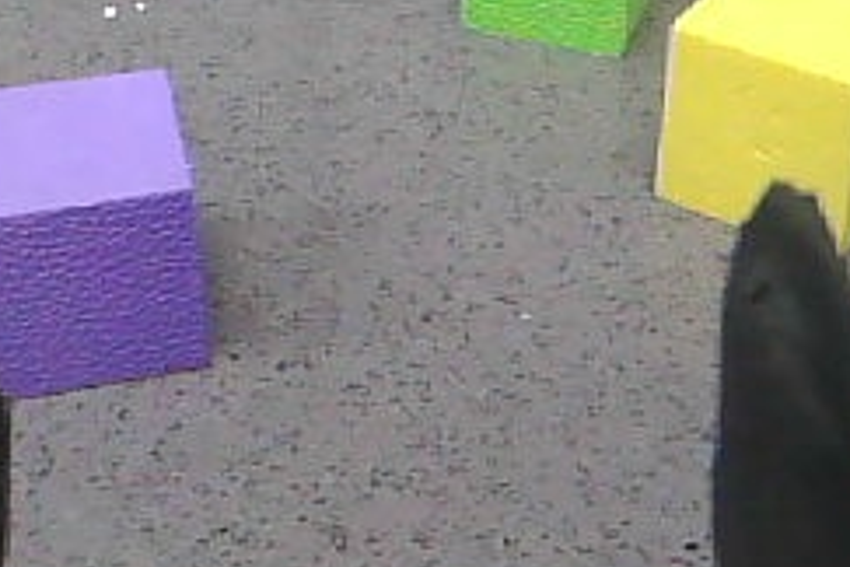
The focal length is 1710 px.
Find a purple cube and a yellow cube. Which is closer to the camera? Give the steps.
Purple cube: pixel (78, 194), depth ≈ 43.5 cm
Yellow cube: pixel (799, 64), depth ≈ 48.2 cm
Depths: 43.5 < 48.2
Closer: purple cube
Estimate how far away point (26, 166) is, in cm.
44.5
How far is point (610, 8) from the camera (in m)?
0.594
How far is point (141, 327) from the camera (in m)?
0.455
